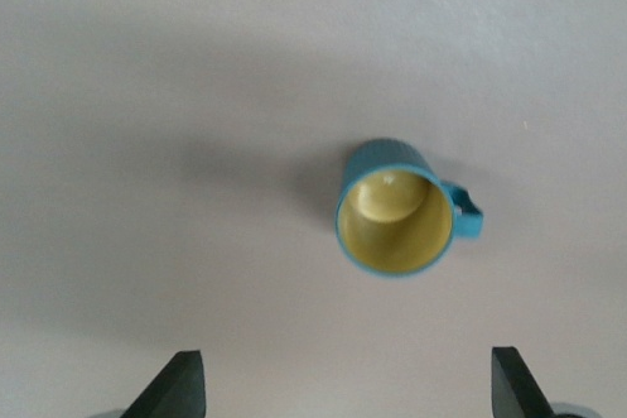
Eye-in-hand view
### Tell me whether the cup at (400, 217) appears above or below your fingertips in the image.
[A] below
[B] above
[B]

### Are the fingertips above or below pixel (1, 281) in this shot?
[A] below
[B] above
[A]

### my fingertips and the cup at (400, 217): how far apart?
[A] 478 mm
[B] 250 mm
[B]

